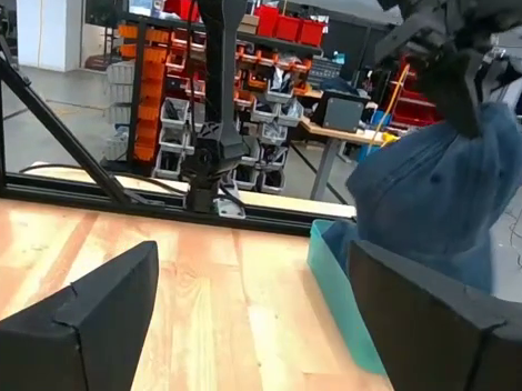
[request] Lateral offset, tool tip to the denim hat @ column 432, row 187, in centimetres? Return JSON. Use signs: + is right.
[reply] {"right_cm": 20.5}
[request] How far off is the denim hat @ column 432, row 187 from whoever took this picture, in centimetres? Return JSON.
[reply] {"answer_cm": 35.6}
